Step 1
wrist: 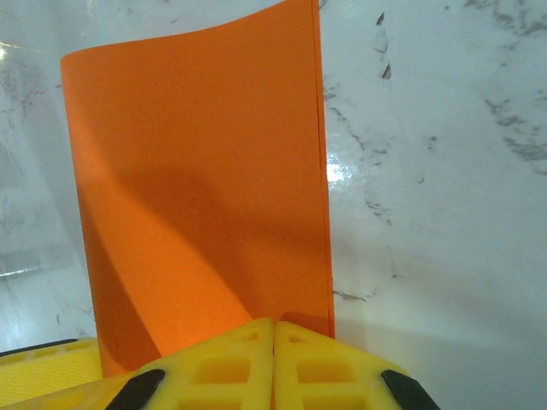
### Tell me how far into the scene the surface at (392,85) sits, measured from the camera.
About 7 cm.

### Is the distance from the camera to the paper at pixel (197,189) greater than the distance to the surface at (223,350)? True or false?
True.

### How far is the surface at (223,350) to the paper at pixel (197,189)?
About 5 cm.

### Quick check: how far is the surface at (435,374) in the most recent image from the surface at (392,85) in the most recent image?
About 6 cm.

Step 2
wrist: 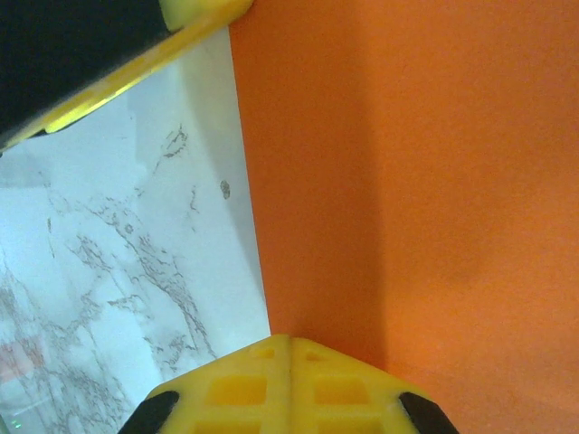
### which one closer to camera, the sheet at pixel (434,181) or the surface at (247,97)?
The sheet at pixel (434,181).

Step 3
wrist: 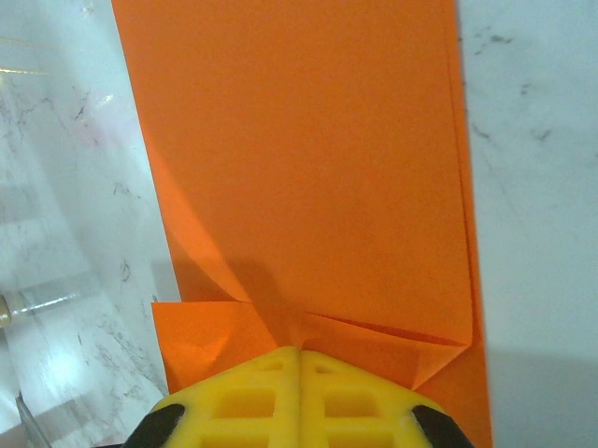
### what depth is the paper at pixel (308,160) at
About 8 cm.

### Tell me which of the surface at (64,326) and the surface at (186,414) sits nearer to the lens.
The surface at (186,414).

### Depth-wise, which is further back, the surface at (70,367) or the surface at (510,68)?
The surface at (70,367).

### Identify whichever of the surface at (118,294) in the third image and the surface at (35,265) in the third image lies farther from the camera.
The surface at (35,265) in the third image.

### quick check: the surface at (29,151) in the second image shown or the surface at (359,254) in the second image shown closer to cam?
The surface at (359,254) in the second image shown.

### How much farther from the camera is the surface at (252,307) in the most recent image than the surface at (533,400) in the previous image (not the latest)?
4 cm.

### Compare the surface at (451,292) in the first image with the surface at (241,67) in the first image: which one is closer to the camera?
The surface at (451,292) in the first image.

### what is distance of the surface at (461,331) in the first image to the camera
About 6 cm.

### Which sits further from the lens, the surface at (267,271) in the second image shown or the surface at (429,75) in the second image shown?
The surface at (267,271) in the second image shown.

